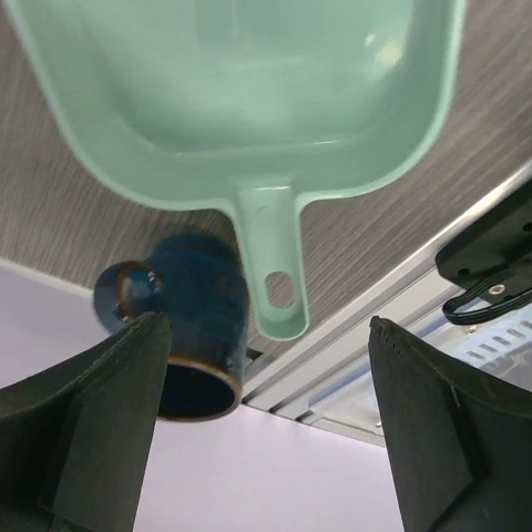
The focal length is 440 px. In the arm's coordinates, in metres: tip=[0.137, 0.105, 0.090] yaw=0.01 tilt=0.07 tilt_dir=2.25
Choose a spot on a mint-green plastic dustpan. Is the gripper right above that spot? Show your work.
Mint-green plastic dustpan: pixel (252, 110)
Where the gripper would land: (275, 218)
Error right in the image ≈ -0.012 m
Error up in the image ≈ 0.035 m
Image right, in the arm's axes = (cos(yaw), sin(yaw)) = (cos(0.01), sin(0.01)) = (1.000, 0.010)
Image up, in the arm's axes = (-sin(yaw), cos(yaw)) = (-0.010, 1.000)
Move = error right × image right + error up × image up = -0.012 × (1.000, 0.010) + 0.035 × (-0.010, 1.000) = (-0.012, 0.035) m
Goal = tip + move = (0.137, 0.105) + (-0.012, 0.035) = (0.125, 0.140) m
Length of the move = √((-0.012)² + 0.035²) = 0.037 m
Lined up (within 0.02 m)? 0.037 ≥ 0.02, so no
